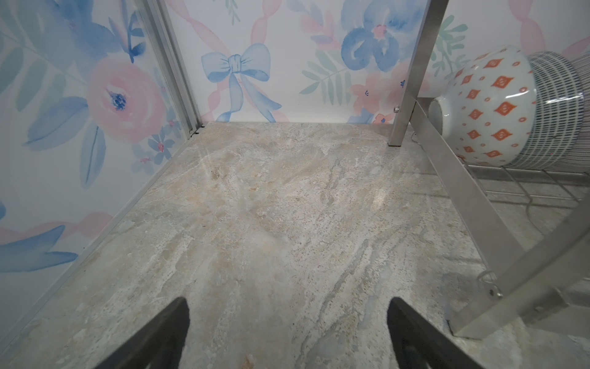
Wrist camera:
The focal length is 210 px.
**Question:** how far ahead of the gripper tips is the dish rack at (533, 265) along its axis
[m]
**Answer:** It's 0.012 m.

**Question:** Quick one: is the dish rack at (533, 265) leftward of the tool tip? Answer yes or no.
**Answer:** No

